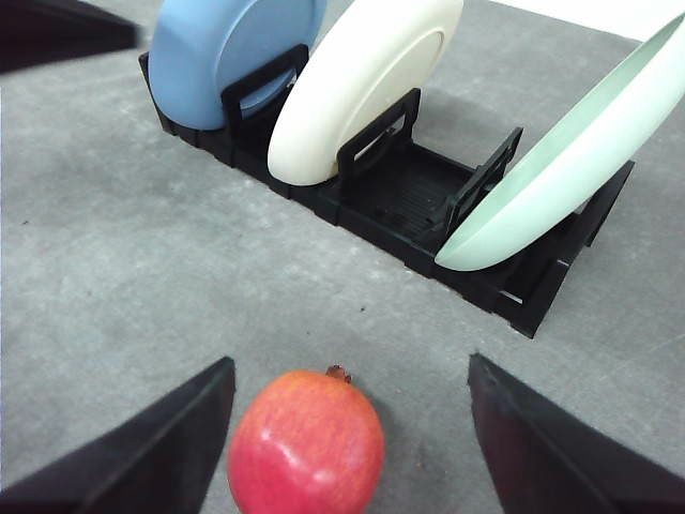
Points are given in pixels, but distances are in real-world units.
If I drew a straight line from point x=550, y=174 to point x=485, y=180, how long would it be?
13.4 centimetres

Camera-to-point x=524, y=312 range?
32.7 centimetres

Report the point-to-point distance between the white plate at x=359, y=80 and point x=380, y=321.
16.4 centimetres

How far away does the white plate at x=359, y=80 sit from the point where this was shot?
29.9 centimetres

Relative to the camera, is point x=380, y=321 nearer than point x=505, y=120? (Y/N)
Y

